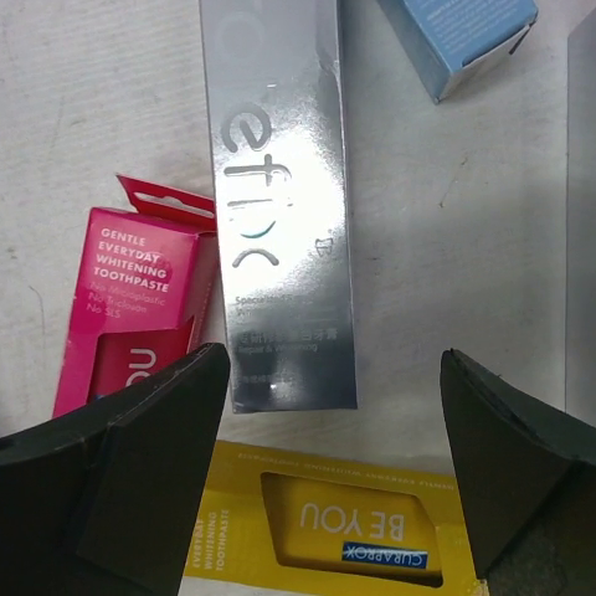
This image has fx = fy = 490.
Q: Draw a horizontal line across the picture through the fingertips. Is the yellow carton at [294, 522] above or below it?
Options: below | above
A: below
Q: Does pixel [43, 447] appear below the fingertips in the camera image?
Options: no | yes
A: yes
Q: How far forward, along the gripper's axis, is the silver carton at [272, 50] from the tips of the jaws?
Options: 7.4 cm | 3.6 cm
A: 7.4 cm
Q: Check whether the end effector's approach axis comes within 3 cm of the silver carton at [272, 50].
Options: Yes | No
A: No
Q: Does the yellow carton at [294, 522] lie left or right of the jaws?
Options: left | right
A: left
